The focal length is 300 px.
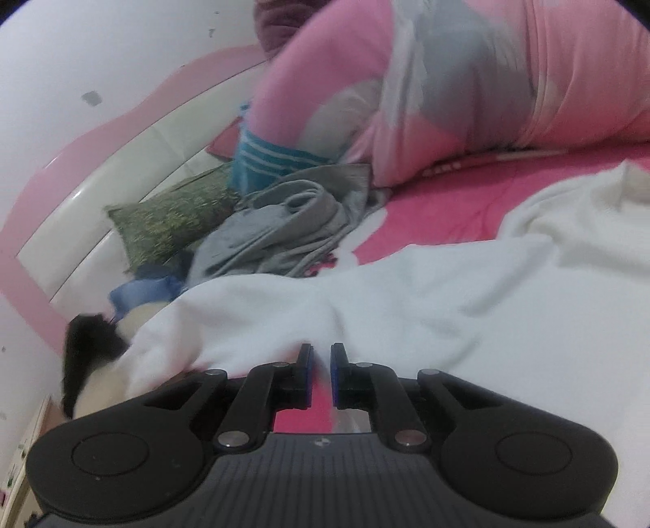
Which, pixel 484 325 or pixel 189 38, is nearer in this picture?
pixel 484 325

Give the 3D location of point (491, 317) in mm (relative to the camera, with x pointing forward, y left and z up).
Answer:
(164, -101, -23)

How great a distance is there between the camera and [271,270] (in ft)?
1.180

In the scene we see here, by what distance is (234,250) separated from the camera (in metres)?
0.359

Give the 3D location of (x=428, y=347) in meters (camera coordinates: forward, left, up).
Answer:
(0.161, -0.058, -0.038)

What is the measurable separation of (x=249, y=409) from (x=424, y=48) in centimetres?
31.6

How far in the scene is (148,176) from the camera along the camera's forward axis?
0.804m

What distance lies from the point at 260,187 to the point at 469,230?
36.0 cm

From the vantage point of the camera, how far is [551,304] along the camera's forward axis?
0.145m

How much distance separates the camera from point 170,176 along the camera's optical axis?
84.1 centimetres

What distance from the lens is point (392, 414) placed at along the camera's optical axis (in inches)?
2.58

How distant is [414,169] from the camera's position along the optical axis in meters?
0.343

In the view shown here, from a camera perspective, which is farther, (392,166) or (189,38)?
(189,38)

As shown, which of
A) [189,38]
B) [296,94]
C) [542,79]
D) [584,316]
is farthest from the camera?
[189,38]

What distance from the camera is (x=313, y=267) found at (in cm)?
35.6

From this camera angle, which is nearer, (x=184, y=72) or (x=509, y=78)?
(x=509, y=78)

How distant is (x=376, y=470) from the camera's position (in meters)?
0.048

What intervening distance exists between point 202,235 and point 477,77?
2.064 feet

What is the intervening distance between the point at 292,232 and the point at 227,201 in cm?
40.0

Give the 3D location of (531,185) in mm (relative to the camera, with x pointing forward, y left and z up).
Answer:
(237, -203, 93)

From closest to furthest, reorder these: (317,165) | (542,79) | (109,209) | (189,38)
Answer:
(542,79)
(317,165)
(109,209)
(189,38)

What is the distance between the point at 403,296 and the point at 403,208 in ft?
0.560

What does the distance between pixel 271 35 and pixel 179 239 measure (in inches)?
21.14
